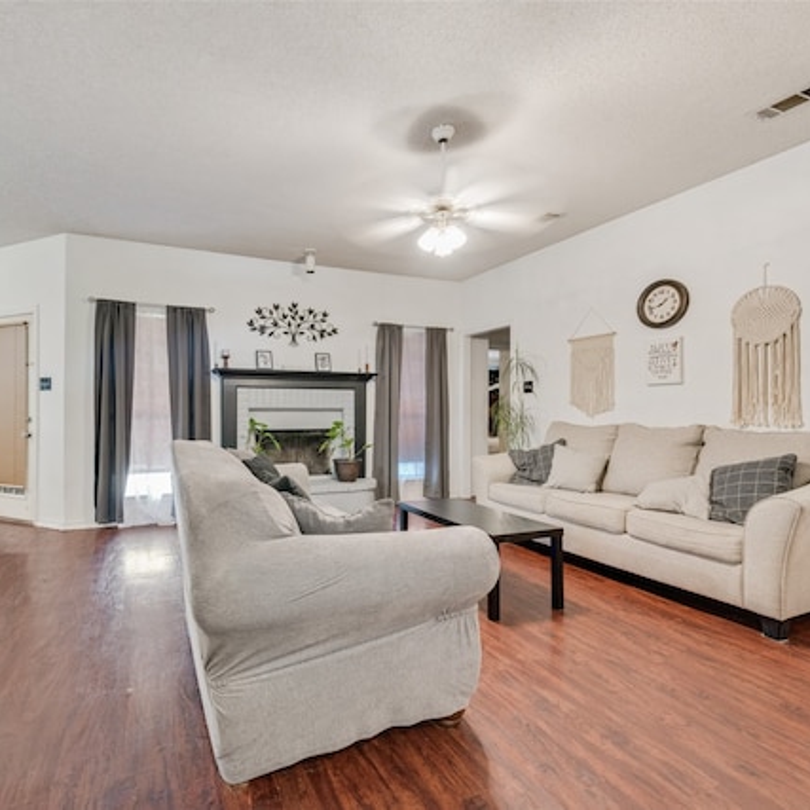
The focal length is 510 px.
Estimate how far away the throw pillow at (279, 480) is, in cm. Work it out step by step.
Edge pixels: (252, 456), (305, 499)
Physical size ≈ 34.2 cm
Size in the image = √((305 − 252)² + (499 − 456)²) = 68 px
Distance from the camera = focal length × physical size ÷ size in the image = 510 × 34.2 ÷ 68 = 256.5 cm
